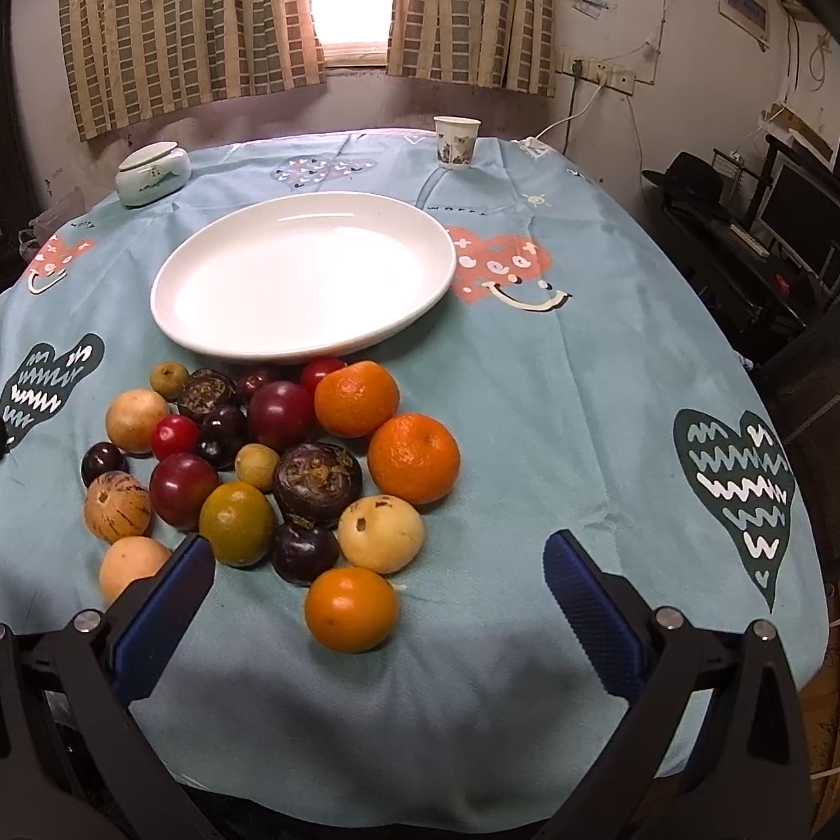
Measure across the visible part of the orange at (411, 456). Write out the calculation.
True size ~ 4.6 cm
Edge pixels: (370, 442), (457, 473)
Size in the image = sqrt((457 - 370)**2 + (473 - 442)**2) = 92 px
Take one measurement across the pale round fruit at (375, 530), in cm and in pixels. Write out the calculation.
True size ~ 3.9 cm
Edge pixels: (340, 519), (421, 546)
Size in the image = sqrt((421 - 340)**2 + (546 - 519)**2) = 85 px
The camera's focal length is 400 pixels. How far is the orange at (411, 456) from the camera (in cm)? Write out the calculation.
Distance = focal length * true size / size in the image = 400 * 4.6 / 92 = 20.0 cm
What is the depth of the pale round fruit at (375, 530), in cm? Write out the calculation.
Distance = focal length * true size / size in the image = 400 * 3.9 / 85 = 18.4 cm
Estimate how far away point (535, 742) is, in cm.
12.5
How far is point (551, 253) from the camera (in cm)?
35.6
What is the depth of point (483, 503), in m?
0.20
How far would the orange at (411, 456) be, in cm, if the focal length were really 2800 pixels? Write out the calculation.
Distance = focal length * true size / size in the image = 2800 * 4.6 / 92 = 140.0 cm
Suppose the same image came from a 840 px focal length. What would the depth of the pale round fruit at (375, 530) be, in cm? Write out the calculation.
Distance = focal length * true size / size in the image = 840 * 3.9 / 85 = 38.5 cm
